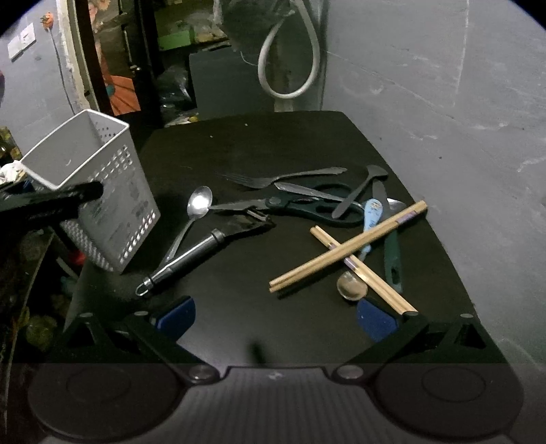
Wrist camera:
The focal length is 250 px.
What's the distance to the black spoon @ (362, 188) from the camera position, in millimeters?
305 mm
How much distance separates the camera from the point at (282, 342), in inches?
8.0 in
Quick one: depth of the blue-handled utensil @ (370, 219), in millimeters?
268 mm
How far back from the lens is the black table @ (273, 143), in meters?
0.422 m
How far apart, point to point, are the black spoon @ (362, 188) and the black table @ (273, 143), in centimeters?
19.2 cm
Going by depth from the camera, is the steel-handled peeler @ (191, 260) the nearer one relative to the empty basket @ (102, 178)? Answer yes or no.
no
